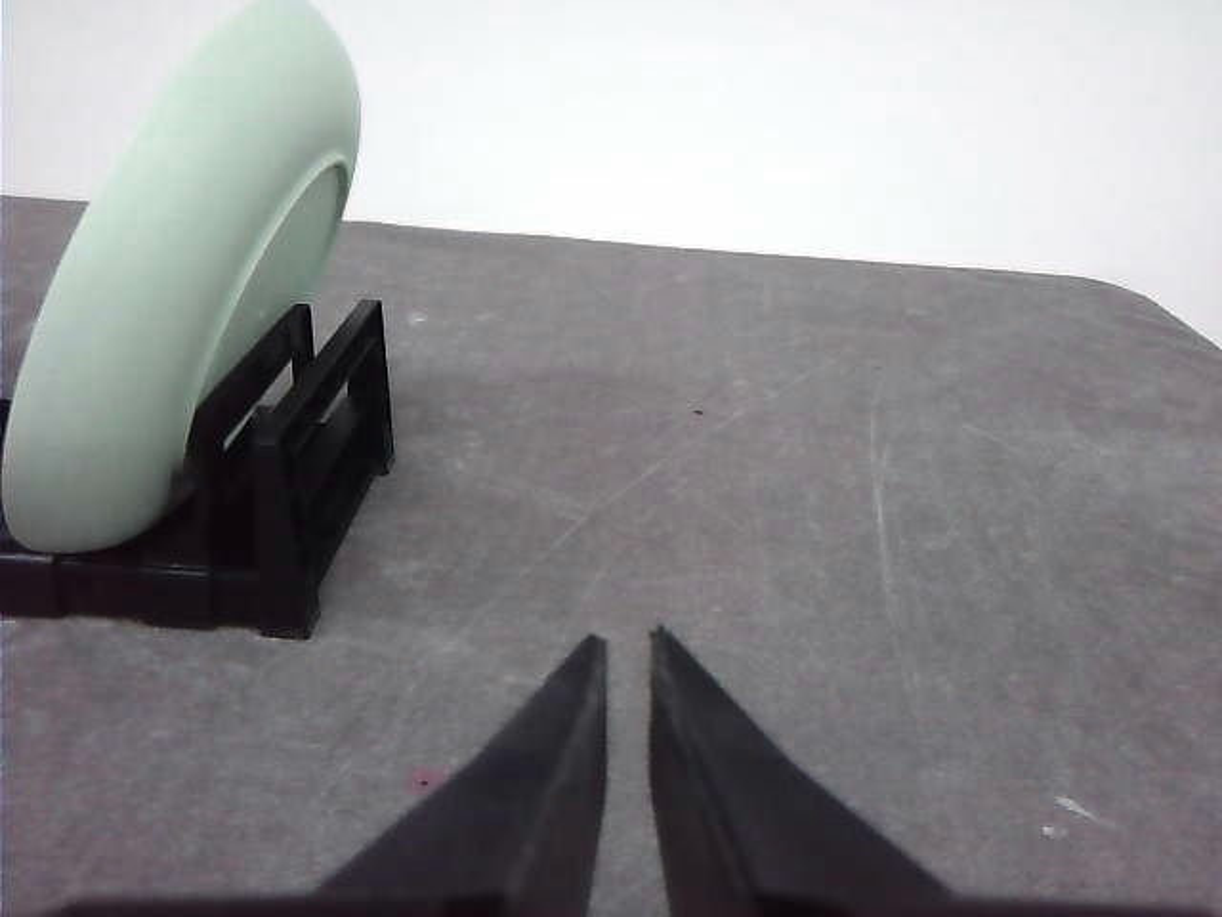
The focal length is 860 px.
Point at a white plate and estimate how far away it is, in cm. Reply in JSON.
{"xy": [205, 234], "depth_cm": 22.0}
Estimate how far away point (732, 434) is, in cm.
44.3
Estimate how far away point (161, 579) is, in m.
0.287
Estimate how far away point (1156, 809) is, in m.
0.263
